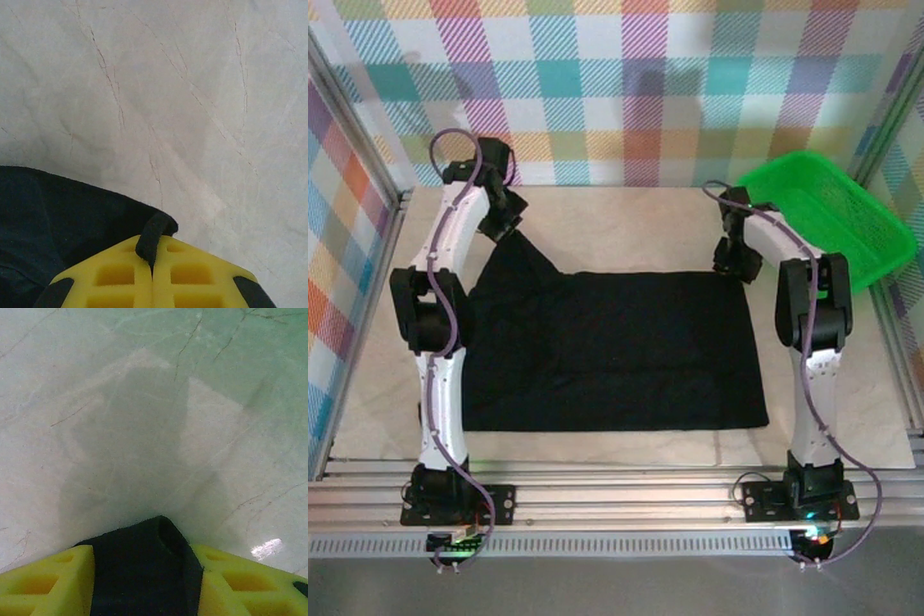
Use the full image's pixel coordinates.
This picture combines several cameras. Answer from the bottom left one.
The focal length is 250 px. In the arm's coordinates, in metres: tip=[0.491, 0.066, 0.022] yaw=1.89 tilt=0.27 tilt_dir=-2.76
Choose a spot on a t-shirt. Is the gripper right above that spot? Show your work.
T-shirt: at (141, 558)
Going straight down, the gripper lands at: (139, 557)
Gap right in the picture ≈ 0.001 m
Gap up in the picture ≈ 0.000 m
Picture right, in the arm's axes = (cos(yaw), sin(yaw)) = (cos(1.89), sin(1.89)) = (-0.314, 0.949)
Picture up, in the arm's axes = (-sin(yaw), cos(yaw)) = (-0.949, -0.314)
Move = gap right × picture right + gap up × picture up = 0.001 × (-0.314, 0.949) + 0.000 × (-0.949, -0.314) = (0.000, 0.001) m
New position = tip + move = (0.491, 0.066) + (0.000, 0.001) = (0.491, 0.067) m
Distance to move = √(0.000² + 0.001²) = 0.001 m
Lined up (within 0.02 m)? 0.001 < 0.02, so yes
